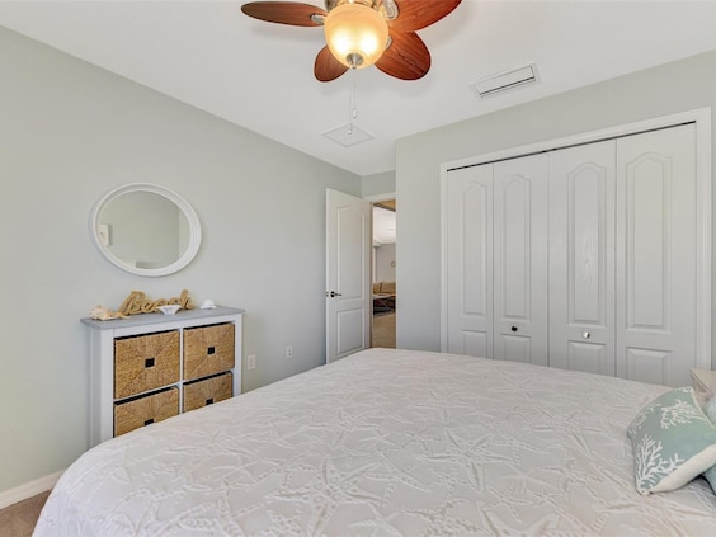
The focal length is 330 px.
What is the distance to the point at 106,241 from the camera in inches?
82.6

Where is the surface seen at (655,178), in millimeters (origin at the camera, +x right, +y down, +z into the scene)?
(1835, -554, 1924)

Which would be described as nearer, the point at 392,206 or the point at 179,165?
the point at 179,165

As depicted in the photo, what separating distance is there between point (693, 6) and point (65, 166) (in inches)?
133

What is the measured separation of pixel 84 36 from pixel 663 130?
3.35m

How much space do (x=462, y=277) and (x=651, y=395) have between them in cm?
152

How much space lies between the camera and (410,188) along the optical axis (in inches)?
117

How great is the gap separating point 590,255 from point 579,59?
1209 mm

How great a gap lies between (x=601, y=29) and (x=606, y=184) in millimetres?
894

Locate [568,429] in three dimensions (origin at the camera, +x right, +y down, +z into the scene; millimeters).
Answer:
(658, 503, 989)

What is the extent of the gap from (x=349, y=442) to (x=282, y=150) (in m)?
2.87

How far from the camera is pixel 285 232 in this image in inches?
127

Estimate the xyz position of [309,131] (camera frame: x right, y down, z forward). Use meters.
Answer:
(-0.42, -1.20, 2.88)

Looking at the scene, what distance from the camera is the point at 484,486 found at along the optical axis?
74cm

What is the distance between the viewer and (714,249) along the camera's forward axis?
176cm

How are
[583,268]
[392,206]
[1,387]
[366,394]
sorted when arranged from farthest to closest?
1. [392,206]
2. [583,268]
3. [1,387]
4. [366,394]

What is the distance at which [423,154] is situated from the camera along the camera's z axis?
9.47 ft

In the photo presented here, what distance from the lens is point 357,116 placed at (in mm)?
2589

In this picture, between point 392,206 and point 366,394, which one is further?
point 392,206

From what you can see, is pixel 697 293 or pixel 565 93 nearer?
pixel 697 293

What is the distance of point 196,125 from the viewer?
2.54 m

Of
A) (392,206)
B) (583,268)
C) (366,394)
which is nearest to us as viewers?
(366,394)

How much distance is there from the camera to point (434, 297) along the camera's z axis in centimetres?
282
